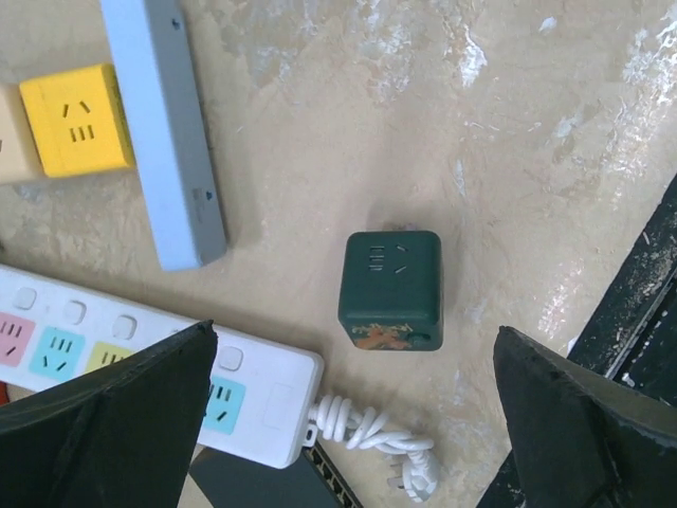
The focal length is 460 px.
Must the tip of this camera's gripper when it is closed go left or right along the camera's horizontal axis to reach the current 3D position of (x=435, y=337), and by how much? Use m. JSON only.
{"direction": "right", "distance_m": 0.050}

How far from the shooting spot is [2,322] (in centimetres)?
35.6

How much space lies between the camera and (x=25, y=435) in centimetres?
7.0

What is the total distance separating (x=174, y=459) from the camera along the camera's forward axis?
0.387ft

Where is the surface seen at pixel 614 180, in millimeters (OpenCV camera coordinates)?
(170, -45, 265)

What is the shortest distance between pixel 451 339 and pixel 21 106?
12.12 inches

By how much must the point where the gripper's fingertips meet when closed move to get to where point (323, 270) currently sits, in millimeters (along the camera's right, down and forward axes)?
(-16, -14, 180)

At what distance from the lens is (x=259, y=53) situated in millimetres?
304

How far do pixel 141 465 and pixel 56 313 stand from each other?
0.297 metres

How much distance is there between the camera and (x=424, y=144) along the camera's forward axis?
29.0cm

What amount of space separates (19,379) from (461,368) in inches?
12.50

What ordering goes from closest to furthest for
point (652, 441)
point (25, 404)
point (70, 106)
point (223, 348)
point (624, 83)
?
point (652, 441), point (25, 404), point (624, 83), point (70, 106), point (223, 348)

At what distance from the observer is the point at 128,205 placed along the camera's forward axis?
0.356 m

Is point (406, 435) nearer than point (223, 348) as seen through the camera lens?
Yes

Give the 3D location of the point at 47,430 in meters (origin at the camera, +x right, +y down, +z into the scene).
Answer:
(-0.045, 0.027, 0.074)

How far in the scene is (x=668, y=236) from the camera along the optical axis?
11.18 inches

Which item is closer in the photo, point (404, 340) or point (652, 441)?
point (652, 441)

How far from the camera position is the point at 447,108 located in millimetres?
281

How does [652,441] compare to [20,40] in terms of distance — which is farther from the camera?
[20,40]

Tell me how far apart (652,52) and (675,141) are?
5.3cm

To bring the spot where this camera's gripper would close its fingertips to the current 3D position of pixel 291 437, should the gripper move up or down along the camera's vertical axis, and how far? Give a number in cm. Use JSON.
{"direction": "down", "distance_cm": 9.7}

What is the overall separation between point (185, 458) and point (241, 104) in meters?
0.247

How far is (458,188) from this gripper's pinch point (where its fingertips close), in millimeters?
174

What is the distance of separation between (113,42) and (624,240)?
0.329m

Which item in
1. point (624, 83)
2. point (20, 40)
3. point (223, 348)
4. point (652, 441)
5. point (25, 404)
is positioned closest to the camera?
point (652, 441)

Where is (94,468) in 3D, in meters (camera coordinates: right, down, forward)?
(-0.044, 0.039, 0.086)

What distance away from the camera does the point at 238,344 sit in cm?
32.5
